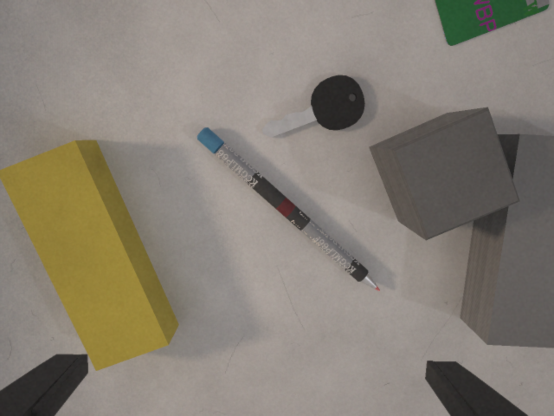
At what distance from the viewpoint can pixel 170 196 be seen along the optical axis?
8.73 inches

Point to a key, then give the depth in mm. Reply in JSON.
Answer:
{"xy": [325, 107], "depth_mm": 211}

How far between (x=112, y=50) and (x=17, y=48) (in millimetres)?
48

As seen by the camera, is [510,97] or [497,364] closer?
[510,97]

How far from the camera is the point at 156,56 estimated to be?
209 mm

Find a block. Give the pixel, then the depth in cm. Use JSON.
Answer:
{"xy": [445, 172], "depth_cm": 17.6}

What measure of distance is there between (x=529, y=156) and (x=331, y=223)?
0.10 meters

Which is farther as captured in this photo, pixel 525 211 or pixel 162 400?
pixel 162 400

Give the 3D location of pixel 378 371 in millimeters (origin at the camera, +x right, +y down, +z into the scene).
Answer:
(60, 97, 240)

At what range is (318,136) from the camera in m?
0.22

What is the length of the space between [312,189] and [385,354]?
0.11 m

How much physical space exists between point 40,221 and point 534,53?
10.44 inches

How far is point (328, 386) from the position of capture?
0.24 meters

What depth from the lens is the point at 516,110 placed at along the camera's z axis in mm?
215

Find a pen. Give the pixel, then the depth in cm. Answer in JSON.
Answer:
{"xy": [285, 206], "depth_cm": 21.4}

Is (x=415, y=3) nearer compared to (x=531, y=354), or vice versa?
(x=415, y=3)

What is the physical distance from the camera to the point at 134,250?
0.700ft

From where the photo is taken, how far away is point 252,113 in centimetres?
21.4

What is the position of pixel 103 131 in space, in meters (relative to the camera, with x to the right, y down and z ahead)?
(-0.092, -0.041, 0.216)

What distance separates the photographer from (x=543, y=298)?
200 mm
